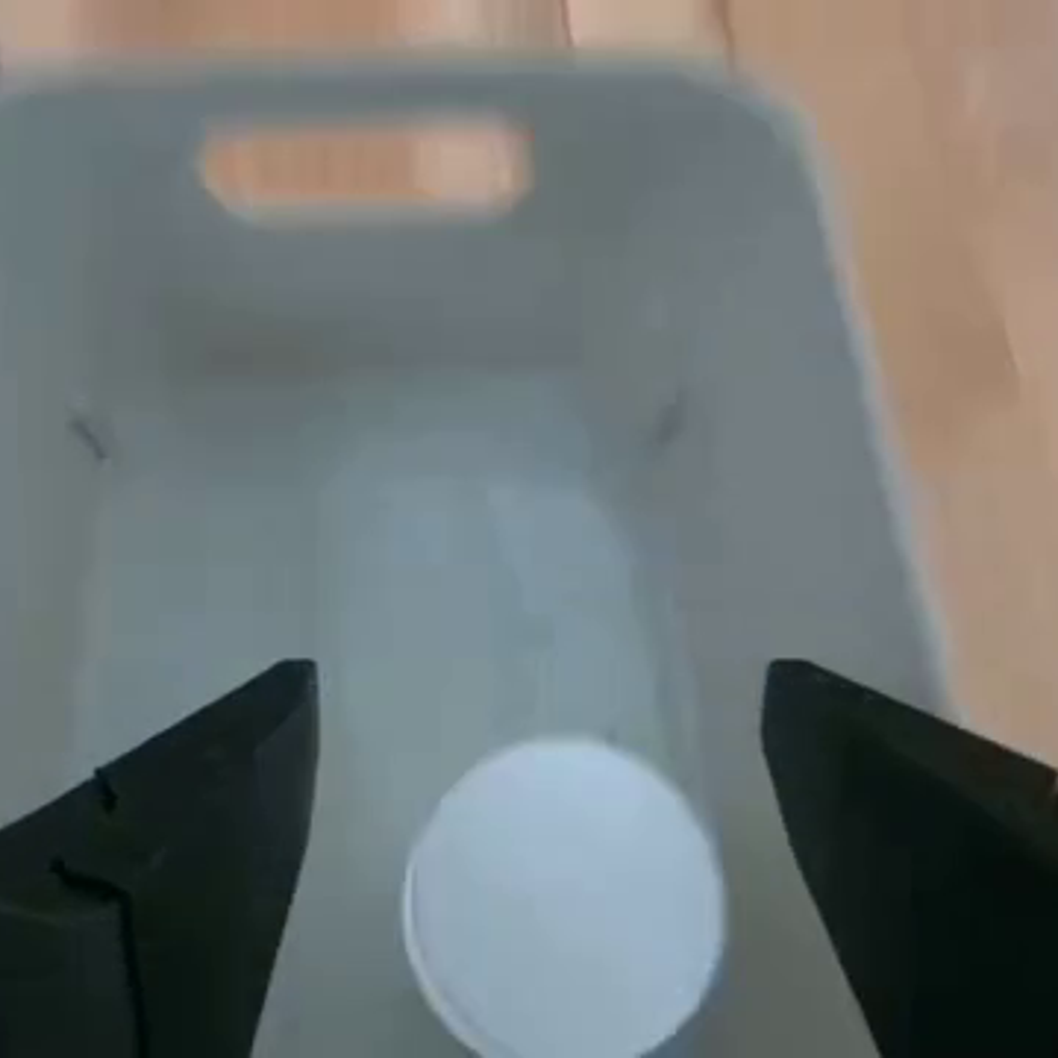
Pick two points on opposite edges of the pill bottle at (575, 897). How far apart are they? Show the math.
Actual size ≈ 3.6 cm
Opposite edges: (404, 897), (724, 897)
Size in pixels = 724 - 404 = 320 px
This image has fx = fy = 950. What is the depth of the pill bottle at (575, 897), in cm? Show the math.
Depth = focal length * actual size / size in pixels = 950 * 3.6 / 320 = 10.7 cm
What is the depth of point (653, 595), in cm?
19.8
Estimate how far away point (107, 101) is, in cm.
15.2
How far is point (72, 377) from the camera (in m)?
0.195
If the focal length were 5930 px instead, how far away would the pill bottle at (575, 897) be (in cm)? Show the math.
Depth = focal length * actual size / size in pixels = 5930 * 3.6 / 320 = 66.7 cm
